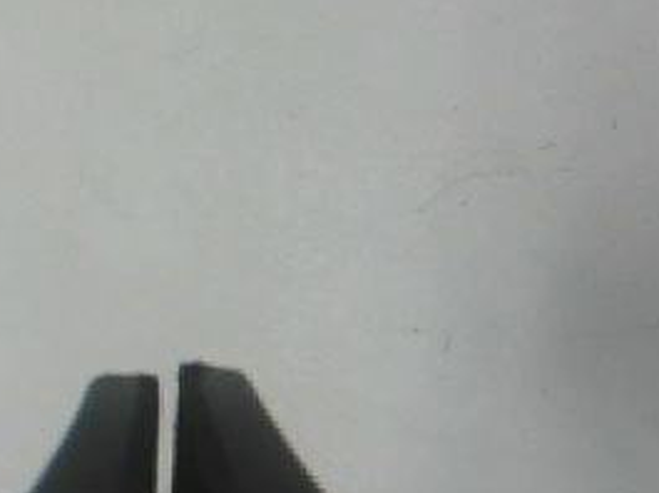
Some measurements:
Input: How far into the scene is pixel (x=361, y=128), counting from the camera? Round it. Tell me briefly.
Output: Looks like 24 centimeters.
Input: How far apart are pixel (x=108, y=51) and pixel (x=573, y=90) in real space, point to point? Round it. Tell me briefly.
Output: approx 9 centimeters
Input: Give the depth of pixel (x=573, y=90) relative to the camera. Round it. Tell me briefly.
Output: Approximately 23 centimeters.
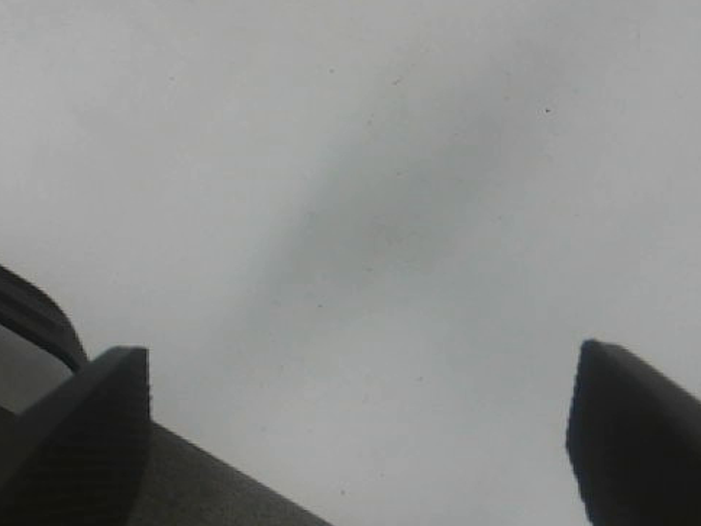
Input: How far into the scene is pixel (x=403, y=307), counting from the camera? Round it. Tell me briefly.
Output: Looks like 35 centimeters.
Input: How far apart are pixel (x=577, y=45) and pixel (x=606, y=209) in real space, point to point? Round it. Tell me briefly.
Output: approx 8 centimeters
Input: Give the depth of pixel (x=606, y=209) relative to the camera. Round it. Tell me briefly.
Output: Approximately 36 centimeters.
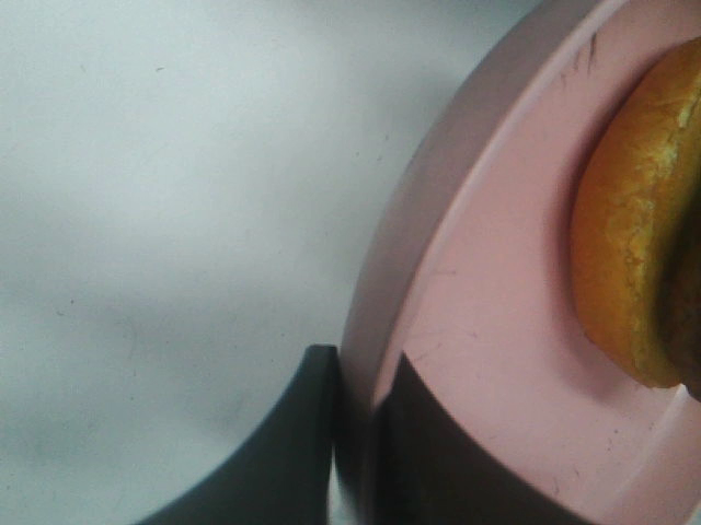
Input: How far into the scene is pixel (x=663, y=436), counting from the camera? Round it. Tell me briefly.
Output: Looks like 18 centimeters.
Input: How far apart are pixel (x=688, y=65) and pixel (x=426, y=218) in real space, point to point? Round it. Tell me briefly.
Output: approx 9 centimeters
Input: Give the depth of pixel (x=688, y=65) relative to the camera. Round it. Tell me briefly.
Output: Approximately 13 centimeters.
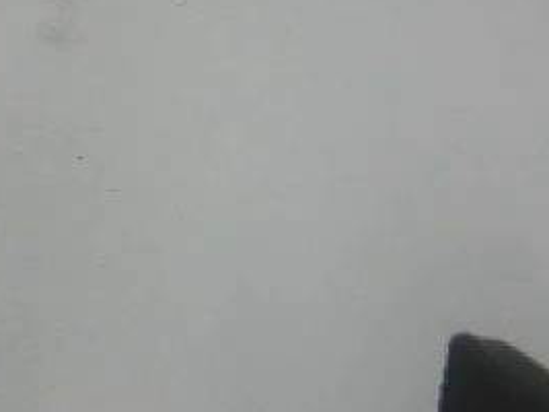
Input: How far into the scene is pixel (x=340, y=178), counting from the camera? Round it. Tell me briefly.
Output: Looks like 46 centimeters.
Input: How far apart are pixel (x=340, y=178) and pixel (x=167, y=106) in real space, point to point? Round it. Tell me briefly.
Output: approx 9 centimeters
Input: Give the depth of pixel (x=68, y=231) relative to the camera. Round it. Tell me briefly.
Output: Approximately 42 centimeters.
